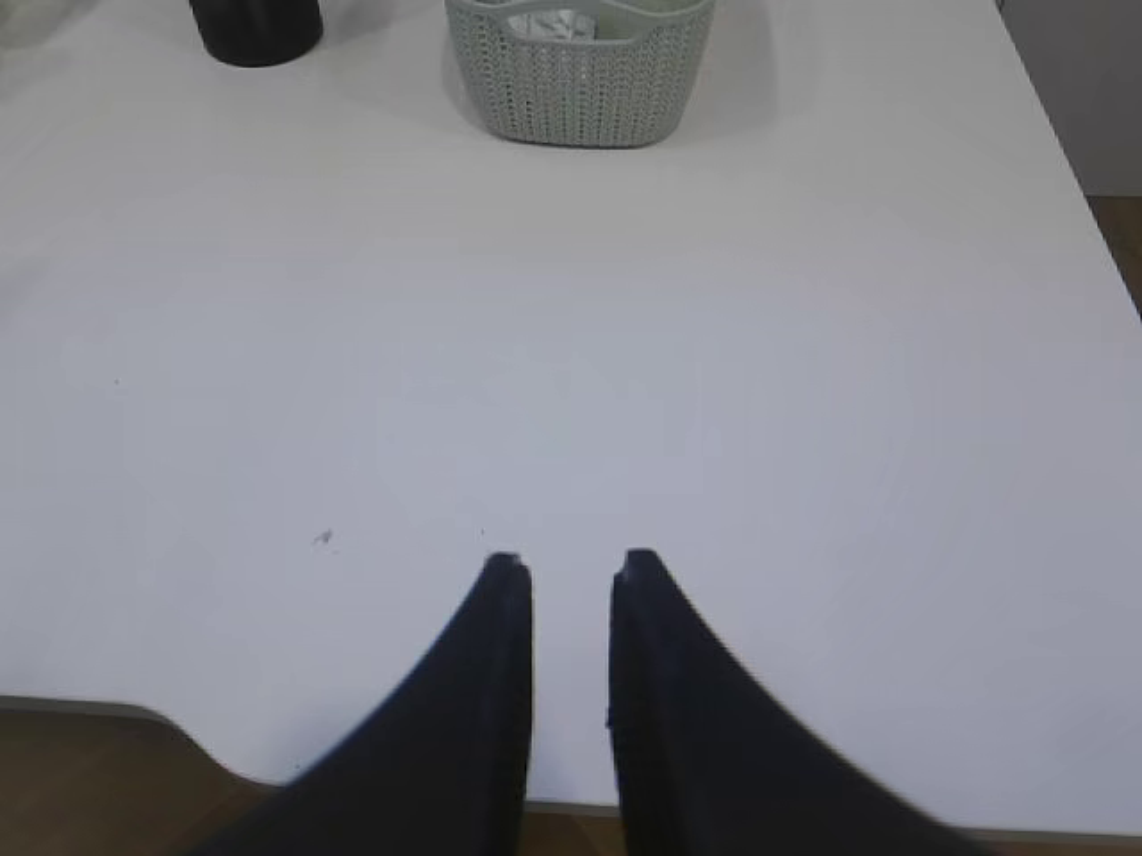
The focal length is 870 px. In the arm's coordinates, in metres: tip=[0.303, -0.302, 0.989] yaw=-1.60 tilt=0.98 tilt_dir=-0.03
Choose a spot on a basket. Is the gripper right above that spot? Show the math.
Basket: at (612, 90)
Spot straight below the gripper: (550, 795)
Error right in the picture ~ 0.034 m
Error up in the picture ~ 0.355 m
Picture right, in the arm's axes = (cos(yaw), sin(yaw)) = (cos(-1.60), sin(-1.60)) = (-0.029, -1.000)
Picture up, in the arm's axes = (-sin(yaw), cos(yaw)) = (1.000, -0.029)
Move = error right * picture right + error up * picture up = 0.034 * (-0.029, -1.000) + 0.355 * (1.000, -0.029) = (0.354, -0.044) m
Goal = tip + move = (0.303, -0.302) + (0.354, -0.044) = (0.657, -0.346) m
Distance to move = sqrt(0.354**2 + (-0.044)**2) = 0.357 m
Lined up (within 0.02 m)? 0.357 >= 0.02, so no
